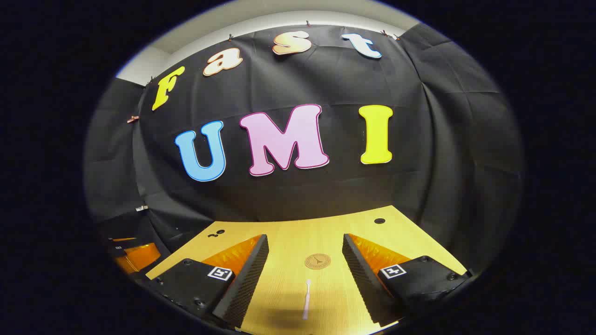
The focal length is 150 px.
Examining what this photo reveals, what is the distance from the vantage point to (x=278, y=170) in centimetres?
64.6

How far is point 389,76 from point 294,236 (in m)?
0.986

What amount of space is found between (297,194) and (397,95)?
74.1cm

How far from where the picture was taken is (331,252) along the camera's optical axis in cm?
45.8

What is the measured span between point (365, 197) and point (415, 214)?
1.234 ft

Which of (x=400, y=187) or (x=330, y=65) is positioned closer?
(x=330, y=65)

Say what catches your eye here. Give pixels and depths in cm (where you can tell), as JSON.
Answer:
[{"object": "toothbrush", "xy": [307, 299]}, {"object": "coaster", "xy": [317, 261], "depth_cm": 42.6}]

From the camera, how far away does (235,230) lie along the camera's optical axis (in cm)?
70.3

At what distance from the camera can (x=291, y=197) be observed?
694mm

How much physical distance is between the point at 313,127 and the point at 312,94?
165 mm

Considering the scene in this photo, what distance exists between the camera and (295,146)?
2.011 ft

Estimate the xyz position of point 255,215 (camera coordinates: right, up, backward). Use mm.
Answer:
(-232, -263, -752)

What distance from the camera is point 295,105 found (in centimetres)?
56.1

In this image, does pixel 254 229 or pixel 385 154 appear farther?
pixel 254 229

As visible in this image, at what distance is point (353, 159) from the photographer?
624 mm

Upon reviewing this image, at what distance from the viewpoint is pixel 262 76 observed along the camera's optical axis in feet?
1.709

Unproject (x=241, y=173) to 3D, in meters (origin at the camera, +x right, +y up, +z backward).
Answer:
(-0.263, -0.010, -0.656)
